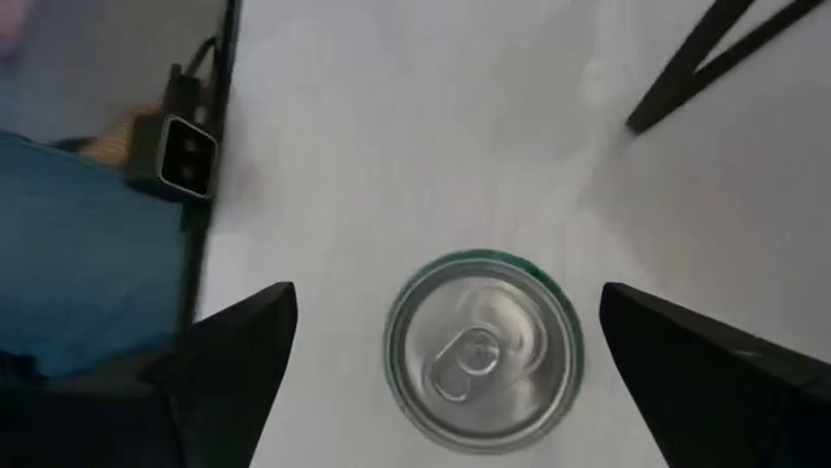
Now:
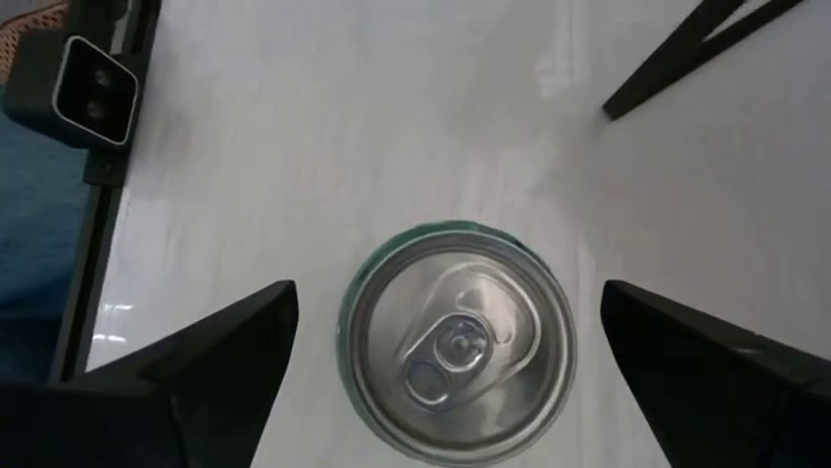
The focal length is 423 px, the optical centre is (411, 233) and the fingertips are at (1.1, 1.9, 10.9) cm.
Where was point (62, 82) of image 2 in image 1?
[165, 154]
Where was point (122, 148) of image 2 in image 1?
[207, 200]
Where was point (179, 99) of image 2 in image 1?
[251, 153]
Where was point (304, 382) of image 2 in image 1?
[359, 388]
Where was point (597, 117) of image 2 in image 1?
[624, 132]
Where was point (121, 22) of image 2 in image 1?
[202, 97]
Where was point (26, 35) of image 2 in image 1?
[138, 120]
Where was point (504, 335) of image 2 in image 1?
[515, 344]
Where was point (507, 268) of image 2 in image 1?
[517, 289]
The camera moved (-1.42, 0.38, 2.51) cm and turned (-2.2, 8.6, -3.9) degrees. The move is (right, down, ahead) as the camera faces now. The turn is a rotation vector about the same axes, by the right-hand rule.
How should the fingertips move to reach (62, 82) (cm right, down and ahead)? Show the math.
In image 1: (165, 154)
Lens distortion: small
Corrected for the turn = (165, 154) rotated by (2.2, -8.6, 3.9) degrees = (76, 107)
Parallax in y = 107 - 82 = 25 px
Pixels from centre = 107 - 233 = -126 px
Depth = (focal length × move down - pixels from centre × move ahead) / parallax = (423 × 0.38 - (-126) × 2.51) / 25 = (160.74 - (-316.26)) / 25 = 477 / 25 = 19.1 cm
Right of the camera ≈ -15.9 cm
Down from the camera ≈ -6.9 cm
Offset = (right, down, depth) - fingertips = (-15.9, -6.9, 19.1) - (1.1, 1.9, 10.9) = (-17.0, -8.8, 8.2) cm
Between the fingers? no
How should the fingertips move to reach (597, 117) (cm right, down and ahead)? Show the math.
In image 1: (624, 132)
Lens distortion: small
Corrected for the turn = (624, 132) rotated by (2.2, -8.6, 3.9) degrees = (557, 133)
Parallax in x = 557 - 597 = -40 px
Pixels from centre = 557 - 411 = 146 px
Depth = (focal length × move right - pixels from centre × move ahead) / parallax = (423 × (-1.42) - 146 × 2.51) / (-40) = (-600.66 - 366.46) / (-40) = -967.12 / (-40) = 24.2 cm
Right of the camera ≈ 10.8 cm
Down from the camera ≈ -6.7 cm
Offset = (right, down, depth) - fingertips = (10.8, -6.7, 24.2) - (1.1, 1.9, 10.9) = (9.7, -8.6, 13.3) cm
Between the fingers? no
